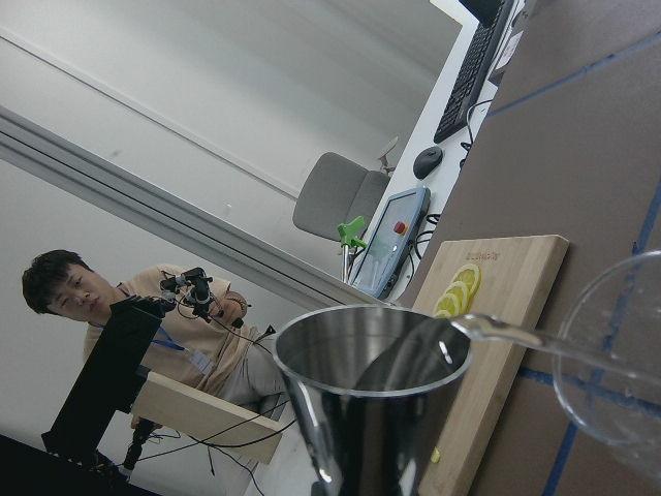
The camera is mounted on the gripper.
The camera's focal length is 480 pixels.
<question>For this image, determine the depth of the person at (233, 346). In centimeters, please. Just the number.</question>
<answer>174.5</answer>
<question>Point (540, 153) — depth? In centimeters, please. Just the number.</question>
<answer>61.8</answer>
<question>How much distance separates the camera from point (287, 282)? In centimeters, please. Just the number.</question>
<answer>70.3</answer>
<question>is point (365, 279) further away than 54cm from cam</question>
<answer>Yes</answer>
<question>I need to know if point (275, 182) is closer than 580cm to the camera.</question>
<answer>Yes</answer>
